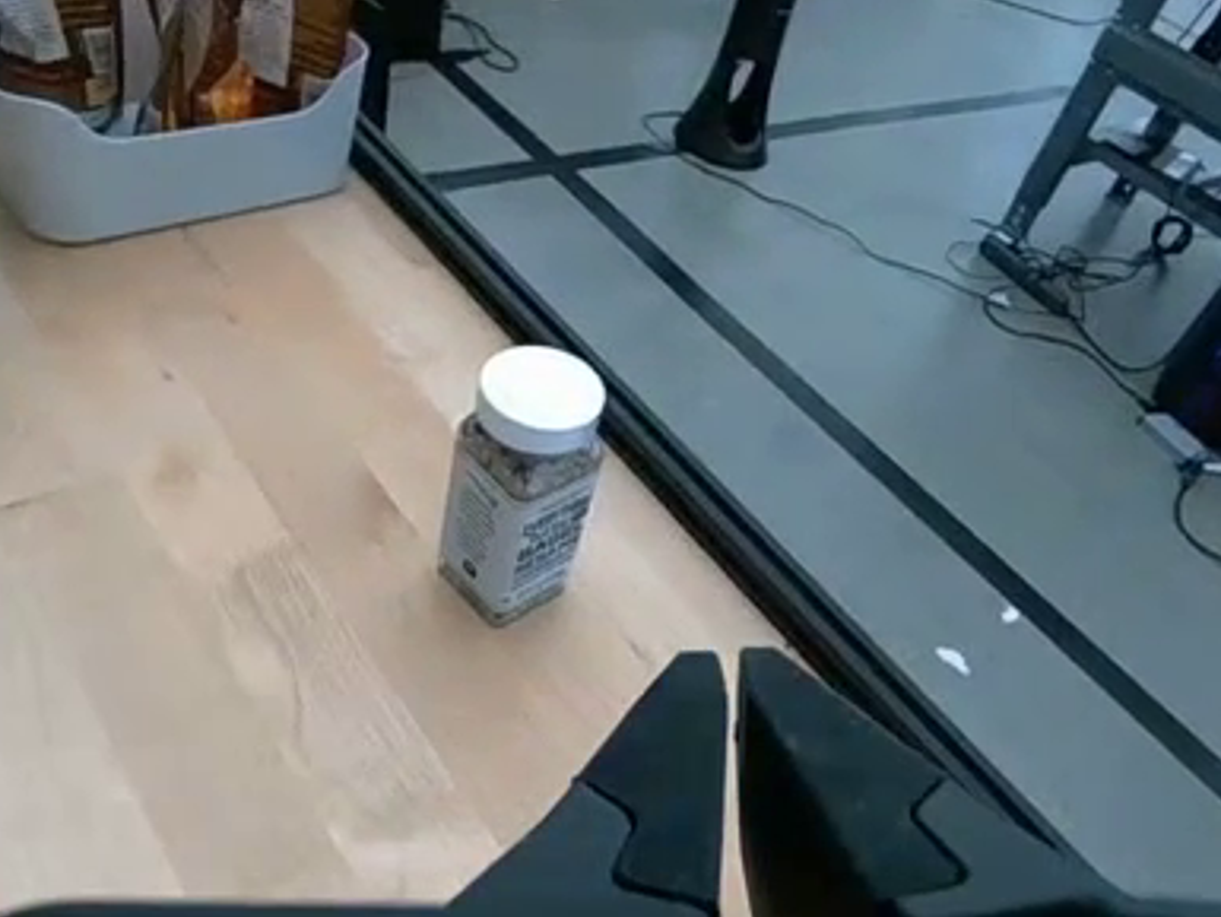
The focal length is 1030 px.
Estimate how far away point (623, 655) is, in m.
0.424
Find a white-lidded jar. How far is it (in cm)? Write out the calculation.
Pixel: (528, 490)
Opposite edges: (453, 473), (590, 496)
Apparent span = sqrt((590 - 453)^2 + (496 - 473)^2) = 139 px
Actual span: about 5.2 cm
Distance = focal length * actual span / apparent span = 1030 * 5.2 / 139 = 38.5 cm
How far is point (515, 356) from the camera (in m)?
0.370
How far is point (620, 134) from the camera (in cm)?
258.8
